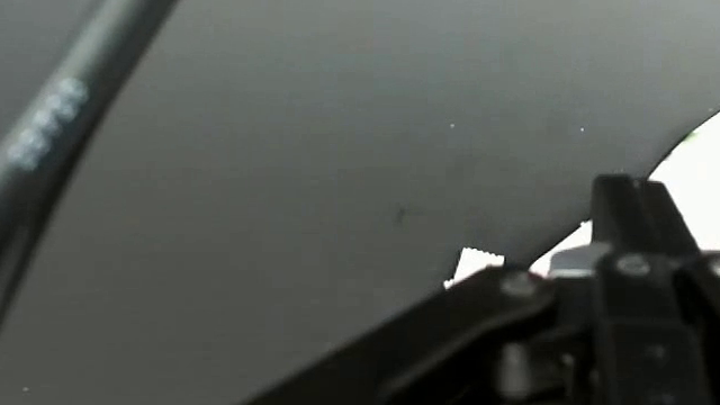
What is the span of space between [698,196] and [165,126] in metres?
0.271

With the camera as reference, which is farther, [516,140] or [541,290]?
[516,140]

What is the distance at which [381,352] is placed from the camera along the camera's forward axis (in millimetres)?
107

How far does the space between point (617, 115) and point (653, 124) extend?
0.76 inches

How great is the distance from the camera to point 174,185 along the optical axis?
0.431 metres

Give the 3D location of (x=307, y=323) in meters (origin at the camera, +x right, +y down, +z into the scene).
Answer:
(-0.025, 0.062, 0.439)

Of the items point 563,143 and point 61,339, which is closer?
point 563,143

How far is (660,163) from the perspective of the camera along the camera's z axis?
1.337 ft

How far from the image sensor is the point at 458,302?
0.117 meters

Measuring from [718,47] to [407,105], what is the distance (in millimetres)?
161

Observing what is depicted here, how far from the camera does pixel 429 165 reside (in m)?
0.418

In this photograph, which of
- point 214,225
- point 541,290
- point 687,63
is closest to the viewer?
point 541,290

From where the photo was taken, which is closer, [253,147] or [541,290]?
[541,290]

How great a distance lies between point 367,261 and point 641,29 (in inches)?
7.20

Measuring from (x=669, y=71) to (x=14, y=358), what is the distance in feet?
1.188

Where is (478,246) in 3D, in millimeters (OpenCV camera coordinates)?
(61, 23, 424)

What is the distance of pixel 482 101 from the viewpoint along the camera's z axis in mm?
409

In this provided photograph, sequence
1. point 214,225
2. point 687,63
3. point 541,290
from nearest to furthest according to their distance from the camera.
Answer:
point 541,290, point 687,63, point 214,225

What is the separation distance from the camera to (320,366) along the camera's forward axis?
106 mm

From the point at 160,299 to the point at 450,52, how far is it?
19.3 cm

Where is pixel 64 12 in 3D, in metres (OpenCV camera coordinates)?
(-0.141, -0.092, 0.419)

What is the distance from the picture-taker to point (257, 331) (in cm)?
44.2

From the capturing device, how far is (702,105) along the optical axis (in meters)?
0.400
